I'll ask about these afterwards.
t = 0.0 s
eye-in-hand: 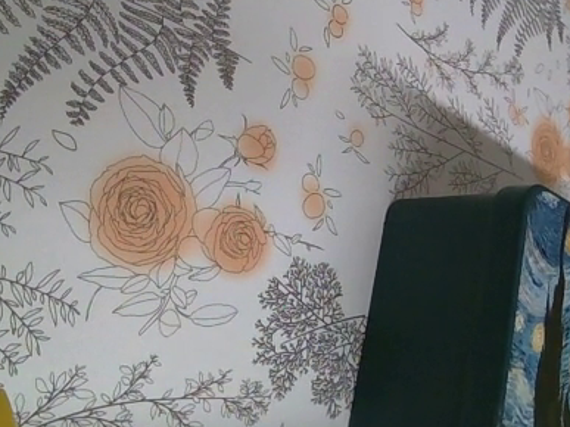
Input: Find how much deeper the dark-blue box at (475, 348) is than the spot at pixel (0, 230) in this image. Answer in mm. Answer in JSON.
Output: {"answer_mm": 46}
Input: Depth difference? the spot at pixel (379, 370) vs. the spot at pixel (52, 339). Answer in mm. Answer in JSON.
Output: {"answer_mm": 73}
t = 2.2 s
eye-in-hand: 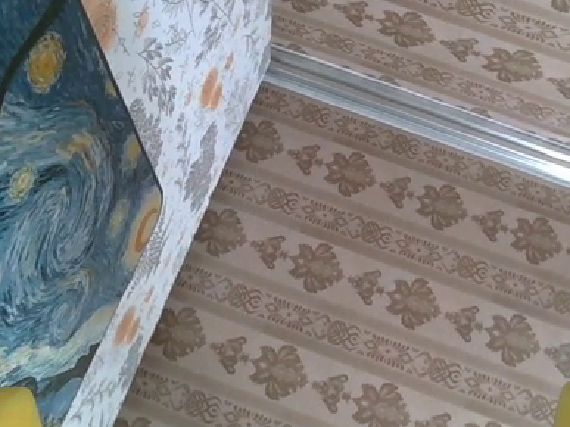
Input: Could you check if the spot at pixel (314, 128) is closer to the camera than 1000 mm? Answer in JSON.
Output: {"answer": true}
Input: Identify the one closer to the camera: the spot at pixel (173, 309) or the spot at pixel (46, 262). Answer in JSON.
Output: {"answer": "spot at pixel (46, 262)"}
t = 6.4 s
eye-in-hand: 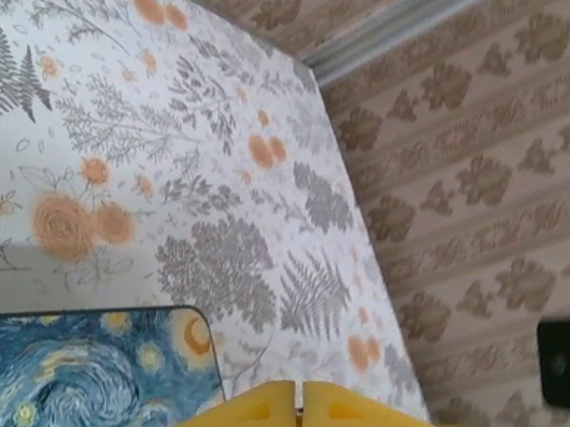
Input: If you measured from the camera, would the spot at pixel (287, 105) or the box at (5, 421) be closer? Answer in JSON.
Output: {"answer": "box at (5, 421)"}
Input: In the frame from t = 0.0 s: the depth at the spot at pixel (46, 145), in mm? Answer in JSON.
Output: {"answer_mm": 185}
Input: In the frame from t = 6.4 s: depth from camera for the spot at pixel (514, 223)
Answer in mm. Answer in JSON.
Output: {"answer_mm": 718}
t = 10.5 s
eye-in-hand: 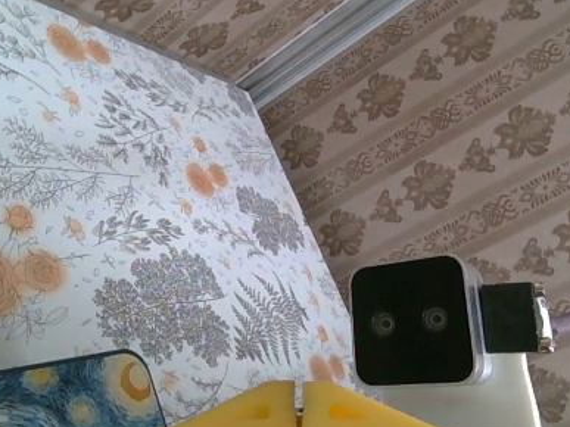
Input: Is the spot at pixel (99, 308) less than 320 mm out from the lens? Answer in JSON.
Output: {"answer": false}
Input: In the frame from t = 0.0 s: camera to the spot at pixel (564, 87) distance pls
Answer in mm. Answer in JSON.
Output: {"answer_mm": 403}
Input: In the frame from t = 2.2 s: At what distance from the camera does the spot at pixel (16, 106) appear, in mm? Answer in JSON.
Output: {"answer_mm": 115}
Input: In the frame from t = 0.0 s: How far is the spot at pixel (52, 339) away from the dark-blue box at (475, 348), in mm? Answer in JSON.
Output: {"answer_mm": 153}
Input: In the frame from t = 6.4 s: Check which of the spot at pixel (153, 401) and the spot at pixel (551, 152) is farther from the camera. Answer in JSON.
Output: {"answer": "spot at pixel (551, 152)"}
